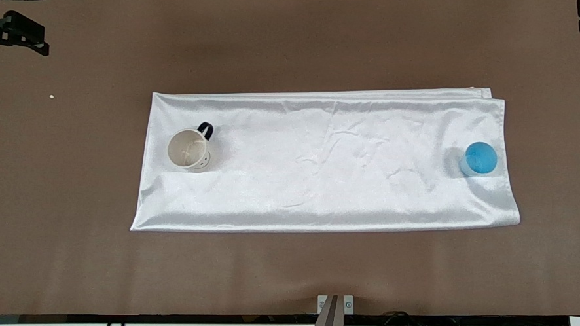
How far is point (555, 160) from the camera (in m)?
1.06
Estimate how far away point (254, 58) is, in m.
1.17
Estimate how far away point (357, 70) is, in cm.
114.7
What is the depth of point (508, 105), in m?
1.09
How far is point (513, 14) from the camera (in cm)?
119.9
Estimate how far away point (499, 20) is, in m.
1.19
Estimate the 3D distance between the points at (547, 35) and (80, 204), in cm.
127.7
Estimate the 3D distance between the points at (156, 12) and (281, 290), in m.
0.82
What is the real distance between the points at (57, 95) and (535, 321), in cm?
129.4
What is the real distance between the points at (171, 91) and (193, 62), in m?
0.10
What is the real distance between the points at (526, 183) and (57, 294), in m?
1.12
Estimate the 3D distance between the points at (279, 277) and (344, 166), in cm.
29.2
